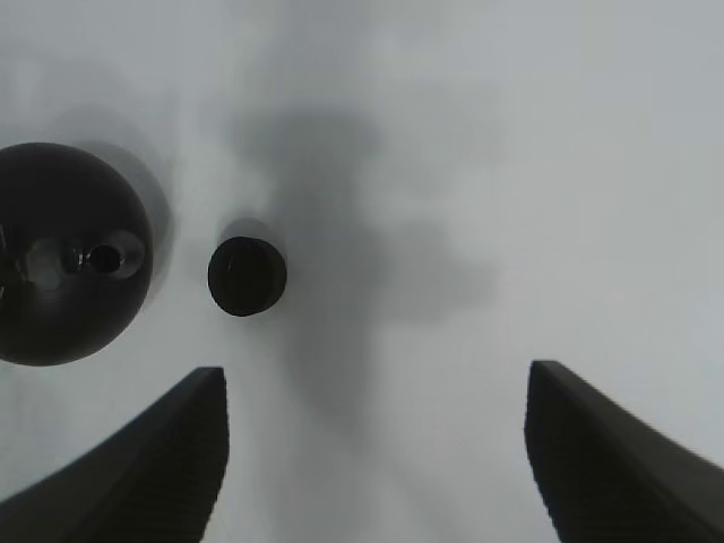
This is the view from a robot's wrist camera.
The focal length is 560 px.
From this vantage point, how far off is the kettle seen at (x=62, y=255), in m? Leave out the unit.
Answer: 0.293
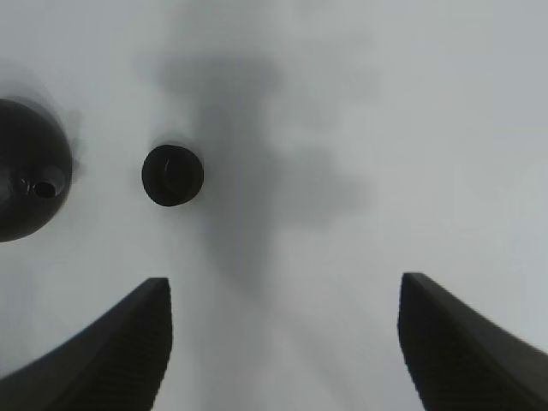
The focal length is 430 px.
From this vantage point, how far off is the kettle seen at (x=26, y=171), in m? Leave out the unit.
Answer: 0.291
